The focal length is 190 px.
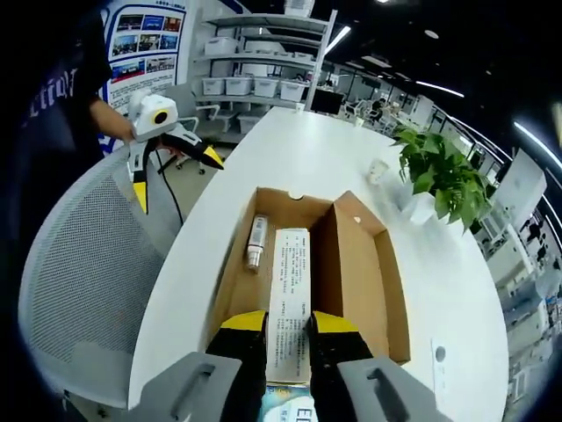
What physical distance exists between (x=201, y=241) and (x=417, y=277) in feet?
1.67

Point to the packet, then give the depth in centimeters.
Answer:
(290, 299), 11.4 centimeters

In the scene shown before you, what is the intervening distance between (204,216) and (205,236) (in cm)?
5.6

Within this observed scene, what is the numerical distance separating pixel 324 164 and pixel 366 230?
35.2 centimetres

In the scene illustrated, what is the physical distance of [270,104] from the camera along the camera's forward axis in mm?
1795

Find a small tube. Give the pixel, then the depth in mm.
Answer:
(255, 242), 328 mm

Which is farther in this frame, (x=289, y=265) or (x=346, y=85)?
(x=346, y=85)

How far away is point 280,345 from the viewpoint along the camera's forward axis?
0.309ft

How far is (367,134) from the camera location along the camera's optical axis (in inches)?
48.86

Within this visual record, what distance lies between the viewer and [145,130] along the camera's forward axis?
0.605ft

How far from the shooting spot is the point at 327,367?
0.184ft

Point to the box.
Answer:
[237, 272]

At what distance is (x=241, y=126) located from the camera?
2.10m

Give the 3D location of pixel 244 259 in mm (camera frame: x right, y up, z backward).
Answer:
(-82, -61, -326)

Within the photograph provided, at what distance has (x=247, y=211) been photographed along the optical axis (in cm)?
29.4

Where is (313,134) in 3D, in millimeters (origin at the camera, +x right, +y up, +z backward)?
(128, 492, -900)

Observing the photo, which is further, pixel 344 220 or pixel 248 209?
pixel 344 220

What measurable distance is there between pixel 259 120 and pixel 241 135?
0.31 meters

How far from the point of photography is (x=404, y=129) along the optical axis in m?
0.44

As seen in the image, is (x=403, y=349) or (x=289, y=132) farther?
(x=289, y=132)
